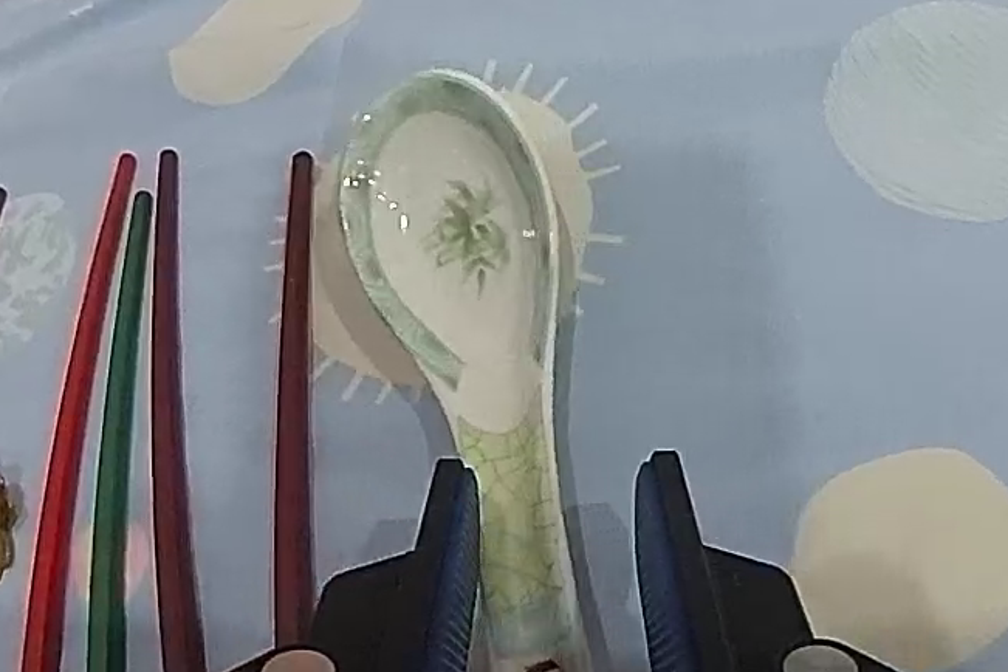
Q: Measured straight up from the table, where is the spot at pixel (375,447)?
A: 0.0 inches.
